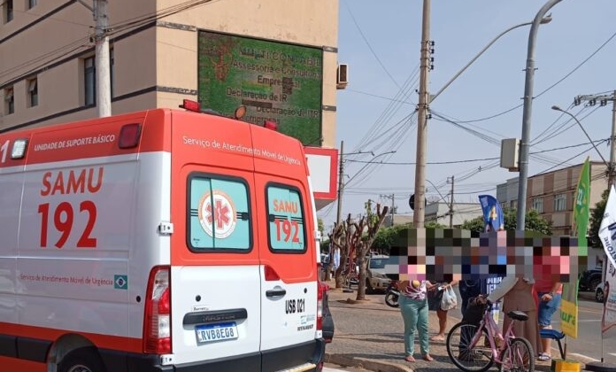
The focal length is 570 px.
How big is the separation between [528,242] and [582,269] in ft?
2.70

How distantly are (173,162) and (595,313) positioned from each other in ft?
53.6

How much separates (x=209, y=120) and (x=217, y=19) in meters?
9.62

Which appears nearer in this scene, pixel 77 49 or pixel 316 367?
pixel 316 367

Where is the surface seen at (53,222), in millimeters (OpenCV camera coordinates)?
(-2155, 311, 4855)

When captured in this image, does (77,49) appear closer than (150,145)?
No

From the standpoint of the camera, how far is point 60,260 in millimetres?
4727

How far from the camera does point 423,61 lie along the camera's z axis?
40.5 feet

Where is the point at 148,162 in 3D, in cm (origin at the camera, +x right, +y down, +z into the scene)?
(-119, -17, 427)

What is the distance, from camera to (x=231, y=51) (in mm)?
13672

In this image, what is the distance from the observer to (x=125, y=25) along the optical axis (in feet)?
43.6

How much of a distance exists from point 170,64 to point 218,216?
354 inches

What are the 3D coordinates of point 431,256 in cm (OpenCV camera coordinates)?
(171, 98, 795)

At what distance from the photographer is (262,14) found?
14.1 m

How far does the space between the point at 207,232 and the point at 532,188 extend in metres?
64.3

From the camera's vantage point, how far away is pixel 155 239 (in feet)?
13.5

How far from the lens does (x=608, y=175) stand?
2953 centimetres

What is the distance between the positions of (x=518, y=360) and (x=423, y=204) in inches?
221

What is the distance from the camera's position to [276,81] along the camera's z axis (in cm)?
1425

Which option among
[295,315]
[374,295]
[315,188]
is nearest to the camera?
[295,315]

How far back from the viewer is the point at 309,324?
5457 millimetres

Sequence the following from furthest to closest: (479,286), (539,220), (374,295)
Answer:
(539,220) → (374,295) → (479,286)
